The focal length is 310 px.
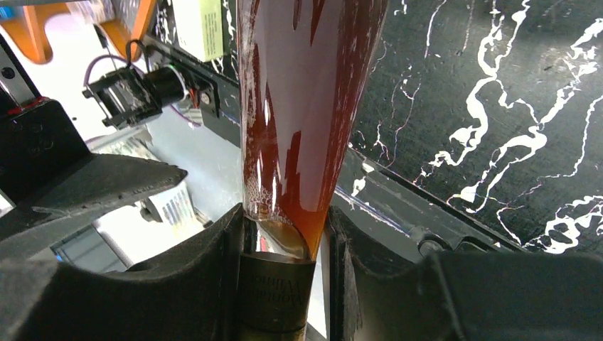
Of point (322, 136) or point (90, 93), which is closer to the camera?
point (322, 136)

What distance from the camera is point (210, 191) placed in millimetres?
773

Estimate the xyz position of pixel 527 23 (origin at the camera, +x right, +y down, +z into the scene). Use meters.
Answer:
(0.149, -0.099, 0.201)

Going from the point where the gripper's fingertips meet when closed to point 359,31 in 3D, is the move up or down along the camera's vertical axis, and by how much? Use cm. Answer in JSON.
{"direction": "up", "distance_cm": 7.0}

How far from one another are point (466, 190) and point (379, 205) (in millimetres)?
114

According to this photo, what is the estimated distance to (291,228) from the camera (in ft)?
0.402

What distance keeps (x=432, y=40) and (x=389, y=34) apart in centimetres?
3.8

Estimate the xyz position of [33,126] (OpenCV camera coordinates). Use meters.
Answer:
(-0.145, -0.026, 0.165)

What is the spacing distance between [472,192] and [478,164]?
33 millimetres

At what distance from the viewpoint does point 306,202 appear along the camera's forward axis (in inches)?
4.76

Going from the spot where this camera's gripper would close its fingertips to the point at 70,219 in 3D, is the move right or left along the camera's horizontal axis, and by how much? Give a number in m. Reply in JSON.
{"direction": "left", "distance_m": 0.111}

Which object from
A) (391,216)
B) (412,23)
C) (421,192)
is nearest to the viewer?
(412,23)

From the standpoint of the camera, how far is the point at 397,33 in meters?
0.260

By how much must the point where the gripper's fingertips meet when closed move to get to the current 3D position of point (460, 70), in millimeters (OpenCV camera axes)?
(134, -100, 94)

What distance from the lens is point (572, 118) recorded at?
0.695ft

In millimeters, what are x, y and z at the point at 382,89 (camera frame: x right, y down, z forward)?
(78, -81, 298)

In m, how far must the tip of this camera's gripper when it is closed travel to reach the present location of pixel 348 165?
0.250

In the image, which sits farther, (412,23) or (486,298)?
(412,23)

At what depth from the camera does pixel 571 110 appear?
210 millimetres

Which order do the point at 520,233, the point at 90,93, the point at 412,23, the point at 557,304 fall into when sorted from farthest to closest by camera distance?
the point at 90,93
the point at 520,233
the point at 412,23
the point at 557,304

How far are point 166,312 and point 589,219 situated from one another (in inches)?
12.17

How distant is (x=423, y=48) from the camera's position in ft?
0.830

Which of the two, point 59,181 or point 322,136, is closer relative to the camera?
point 322,136

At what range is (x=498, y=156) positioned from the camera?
0.847 feet

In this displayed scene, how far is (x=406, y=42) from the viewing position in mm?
260

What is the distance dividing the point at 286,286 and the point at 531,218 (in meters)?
0.255

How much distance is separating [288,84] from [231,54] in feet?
1.156
